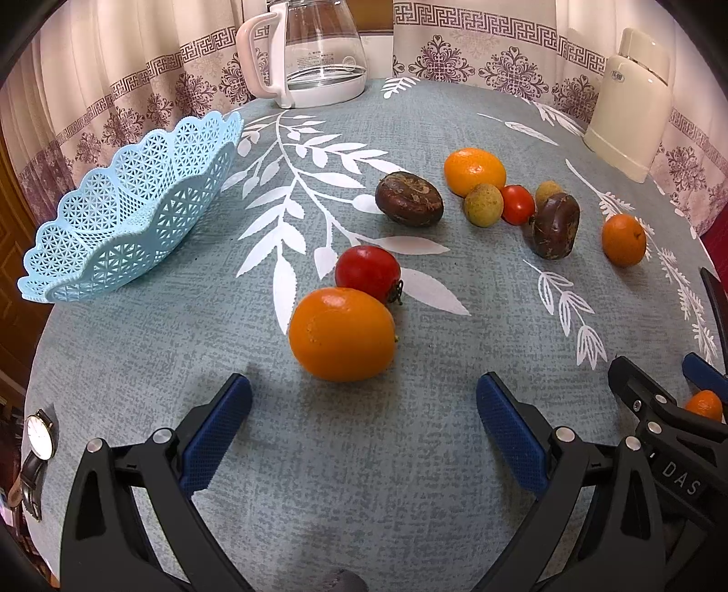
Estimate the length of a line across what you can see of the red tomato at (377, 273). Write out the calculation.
True size ≈ 3.0 cm
Opposite edges: (338, 259), (402, 283)
Size in the image = √((402 - 338)² + (283 - 259)²) = 68 px
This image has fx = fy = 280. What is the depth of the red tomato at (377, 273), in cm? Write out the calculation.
Depth = focal length · true size / size in the image = 280 · 3.0 / 68 = 12.4 cm
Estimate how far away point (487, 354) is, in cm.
11.5
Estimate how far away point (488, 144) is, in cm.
22.8
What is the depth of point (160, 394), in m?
0.105
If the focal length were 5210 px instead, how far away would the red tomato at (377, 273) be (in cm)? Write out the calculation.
Depth = focal length · true size / size in the image = 5210 · 3.0 / 68 = 229.9 cm
